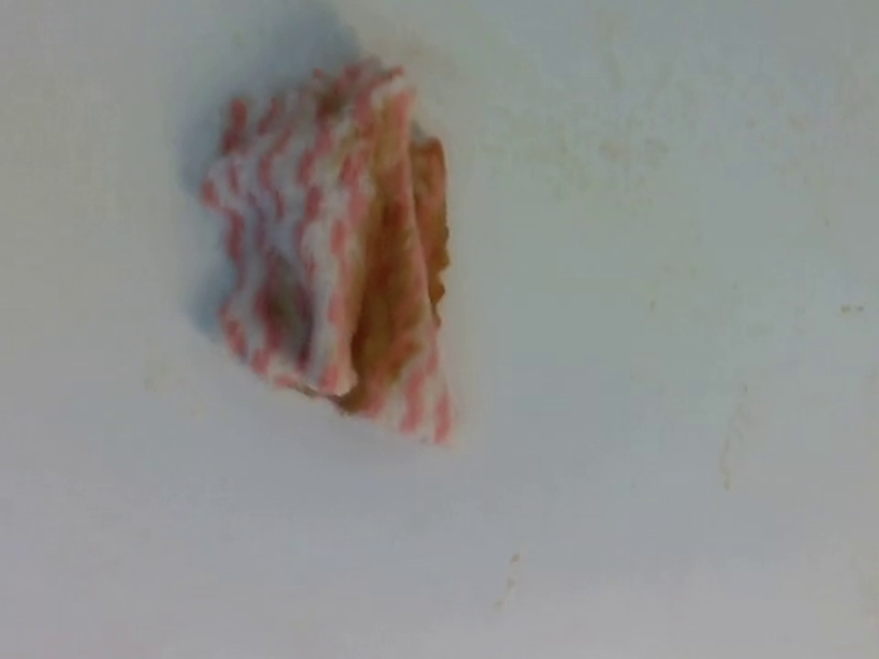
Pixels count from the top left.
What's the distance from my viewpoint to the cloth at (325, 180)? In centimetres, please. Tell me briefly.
The distance between the lens and the cloth at (325, 180) is 33.5cm.

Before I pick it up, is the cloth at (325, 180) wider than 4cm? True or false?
True.

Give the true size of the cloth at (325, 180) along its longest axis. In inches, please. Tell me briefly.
Taking its longest dimension, the cloth at (325, 180) measures about 4.2in.

